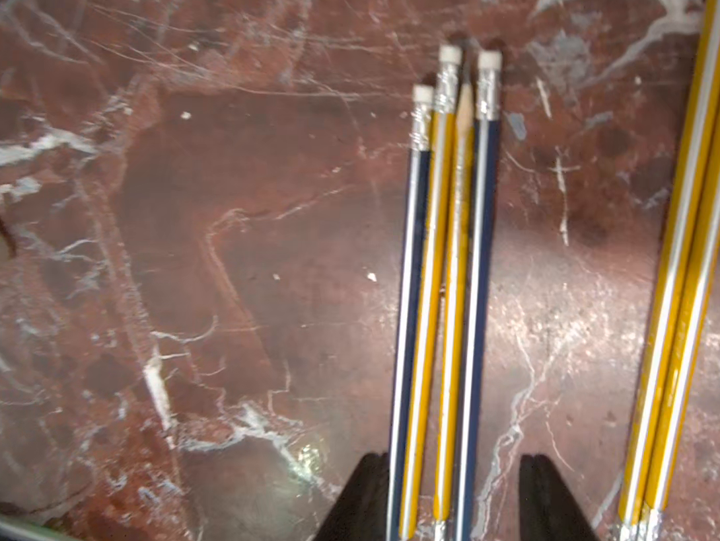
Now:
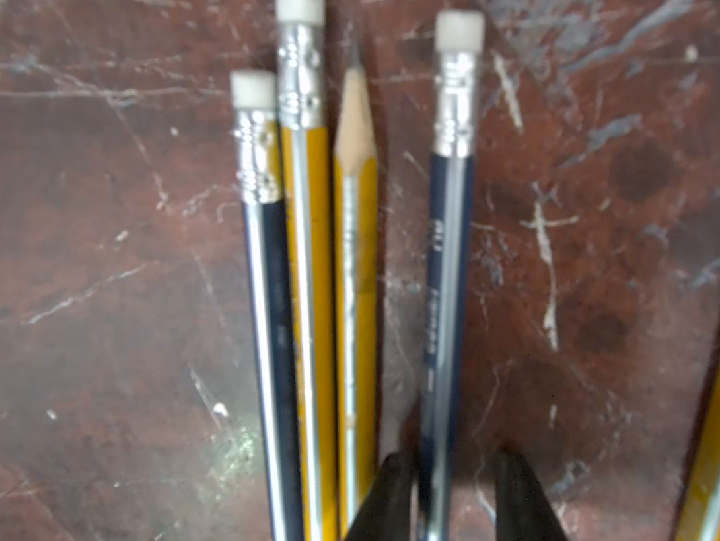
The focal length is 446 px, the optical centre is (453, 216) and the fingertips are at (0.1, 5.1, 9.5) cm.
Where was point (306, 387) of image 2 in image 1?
[427, 257]
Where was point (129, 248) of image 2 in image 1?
[338, 177]
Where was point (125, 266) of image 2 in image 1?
[334, 187]
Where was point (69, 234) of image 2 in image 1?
[308, 168]
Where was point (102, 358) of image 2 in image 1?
[311, 242]
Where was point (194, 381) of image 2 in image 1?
[361, 259]
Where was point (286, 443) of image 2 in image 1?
[413, 294]
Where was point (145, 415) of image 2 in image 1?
[329, 280]
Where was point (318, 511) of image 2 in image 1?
[424, 340]
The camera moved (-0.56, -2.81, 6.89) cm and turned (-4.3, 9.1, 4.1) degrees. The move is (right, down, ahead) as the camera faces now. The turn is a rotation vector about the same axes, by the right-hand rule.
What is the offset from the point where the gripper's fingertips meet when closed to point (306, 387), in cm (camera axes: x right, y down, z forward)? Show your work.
Same point in image 1: (427, 257)
Lens distortion: small
Corrected for the turn = (427, 257) rotated by (4.3, -9.1, -4.1) degrees = (357, 228)
Disparity in y = 228 - 387 = -159 px
Pixels from centre = 228 - 216 = 12 px
Depth = (focal length * move down - pixels from centre * move ahead) / disparity = (446 * (-2.81) - 12 * 6.89) / (-159) = (-1253.26 - 82.68) / (-159) = -1335.94 / (-159) = 8.4 cm
Right of the camera ~ -2.8 cm
Down from the camera ~ 3.0 cm
From the fingertips = (right, down, depth) - fingertips = (-2.8, 3.0, 8.4) - (0.1, 5.1, 9.5) = (-2.9, -2.1, -1.1) cm
Would closing now pinch that exact spot? no
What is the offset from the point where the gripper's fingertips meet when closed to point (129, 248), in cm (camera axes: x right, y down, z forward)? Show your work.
Same point in image 1: (338, 177)
Lens distortion: small
Corrected for the turn = (338, 177) rotated by (4.3, -9.1, -4.1) degrees = (253, 151)
Disparity in x = 253 - 129 = 124 px
Pixels from centre = 253 - 453 = -200 px
Depth = (focal length * move right - pixels from centre * move ahead) / disparity = (446 * (-0.56) - (-200) * 6.89) / 124 = (-249.76 - (-1378)) / 124 = 1128.24 / 124 = 9.1 cm
Right of the camera = (x - centre x) * depth / focal length = (129 - 453) * 9.1 / 446 = -6.6 cm
Down from the camera = (y - centre y) * depth / focal length = (248 - 216) * 9.1 / 446 = 0.7 cm
From the fingertips = (right, down, depth) - fingertips = (-6.6, 0.7, 9.1) - (0.1, 5.1, 9.5) = (-6.7, -4.4, -0.4) cm
Would closing now pinch that exact spot? no
